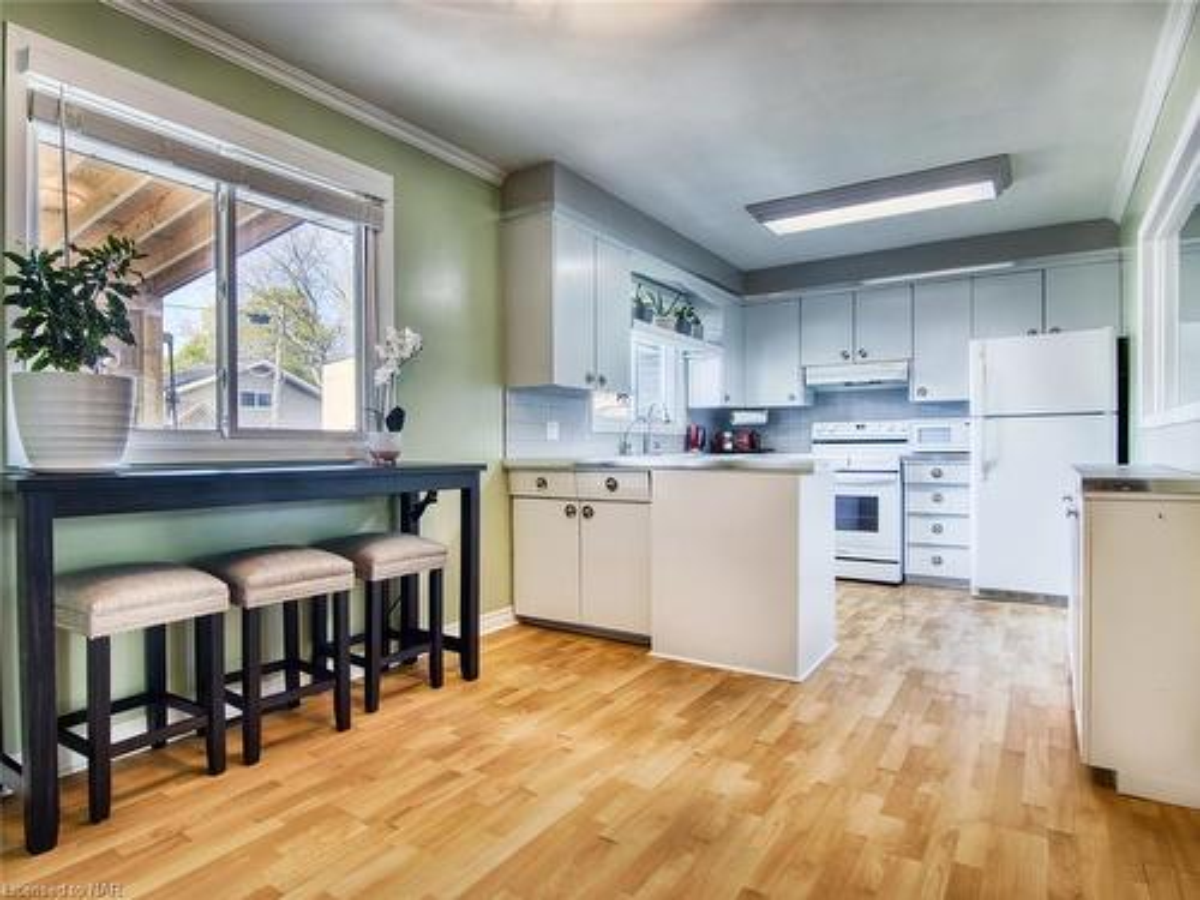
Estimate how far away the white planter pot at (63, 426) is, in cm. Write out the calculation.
Opposite edges: (10, 420), (133, 420)
Actual span ≈ 32.5 cm
Span in the image = 133 - 10 = 123 px
Focal length ≈ 690 px
Depth = focal length · actual span / span in the image = 690 · 32.5 / 123 = 182.3 cm
